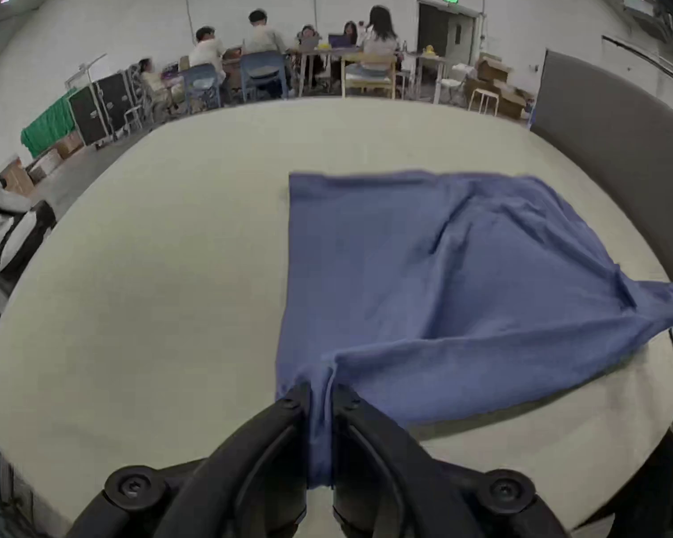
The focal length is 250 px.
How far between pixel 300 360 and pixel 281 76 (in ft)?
9.843

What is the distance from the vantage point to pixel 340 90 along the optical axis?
3.388 meters

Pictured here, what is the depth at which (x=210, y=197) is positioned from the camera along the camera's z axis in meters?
0.439

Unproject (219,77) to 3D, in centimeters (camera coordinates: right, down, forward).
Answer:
(-133.9, -229.8, 222.4)

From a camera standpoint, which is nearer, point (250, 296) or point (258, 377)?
point (258, 377)

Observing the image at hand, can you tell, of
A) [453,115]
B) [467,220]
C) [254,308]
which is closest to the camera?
[254,308]

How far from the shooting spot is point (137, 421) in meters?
0.179

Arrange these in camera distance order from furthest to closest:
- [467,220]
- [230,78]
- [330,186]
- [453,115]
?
[230,78], [453,115], [330,186], [467,220]

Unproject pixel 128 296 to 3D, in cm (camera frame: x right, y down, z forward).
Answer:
(-30.1, 3.8, 28.4)

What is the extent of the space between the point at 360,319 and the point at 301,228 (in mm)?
189

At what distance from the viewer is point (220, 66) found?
215.1cm

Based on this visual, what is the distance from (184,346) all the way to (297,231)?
21.7 centimetres

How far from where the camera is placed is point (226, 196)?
436 millimetres

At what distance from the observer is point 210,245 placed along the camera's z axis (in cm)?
34.8

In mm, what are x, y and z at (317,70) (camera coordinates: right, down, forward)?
(-263, -3237, 3305)

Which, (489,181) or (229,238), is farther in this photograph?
(489,181)

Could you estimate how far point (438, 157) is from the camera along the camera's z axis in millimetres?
555

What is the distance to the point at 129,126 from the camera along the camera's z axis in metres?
3.093

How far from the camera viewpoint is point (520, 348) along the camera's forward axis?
0.179m

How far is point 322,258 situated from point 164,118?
4088 millimetres

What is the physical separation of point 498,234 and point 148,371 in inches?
20.25

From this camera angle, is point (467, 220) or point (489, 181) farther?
point (489, 181)
